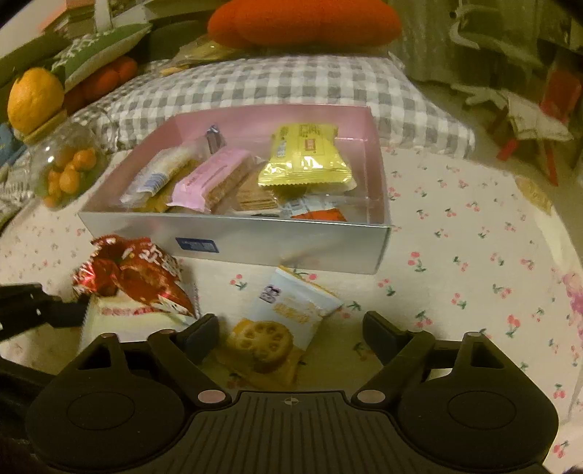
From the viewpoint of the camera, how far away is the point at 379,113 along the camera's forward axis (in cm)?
28.1

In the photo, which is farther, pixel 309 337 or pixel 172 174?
pixel 172 174

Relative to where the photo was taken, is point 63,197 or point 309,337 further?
point 63,197

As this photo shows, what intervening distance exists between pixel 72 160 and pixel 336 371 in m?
0.434

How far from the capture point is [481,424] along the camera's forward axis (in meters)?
0.038

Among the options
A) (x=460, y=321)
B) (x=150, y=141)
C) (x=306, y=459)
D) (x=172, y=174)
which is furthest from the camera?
(x=150, y=141)

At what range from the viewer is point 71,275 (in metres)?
0.207

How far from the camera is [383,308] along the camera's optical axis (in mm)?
164

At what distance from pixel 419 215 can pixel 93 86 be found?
79.1 cm

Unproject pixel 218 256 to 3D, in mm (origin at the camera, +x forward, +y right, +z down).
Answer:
(192, -54, 4)

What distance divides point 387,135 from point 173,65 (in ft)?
1.462

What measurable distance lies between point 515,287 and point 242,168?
0.259 metres

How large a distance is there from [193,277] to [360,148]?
22.4 cm

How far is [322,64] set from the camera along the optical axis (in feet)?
1.035

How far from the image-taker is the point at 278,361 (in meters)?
0.141

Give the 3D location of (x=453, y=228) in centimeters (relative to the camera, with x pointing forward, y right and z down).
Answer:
(20.2, 13.7, -1.9)

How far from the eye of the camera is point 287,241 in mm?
168

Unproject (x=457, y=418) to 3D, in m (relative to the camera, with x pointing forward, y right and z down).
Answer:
(0.043, 0.036, 0.036)

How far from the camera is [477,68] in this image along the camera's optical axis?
1156 millimetres

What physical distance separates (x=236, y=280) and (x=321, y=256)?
0.061m

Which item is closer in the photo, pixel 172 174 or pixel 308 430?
pixel 308 430

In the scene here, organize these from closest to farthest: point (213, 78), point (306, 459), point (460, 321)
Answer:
1. point (306, 459)
2. point (460, 321)
3. point (213, 78)

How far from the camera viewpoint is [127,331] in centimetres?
15.5
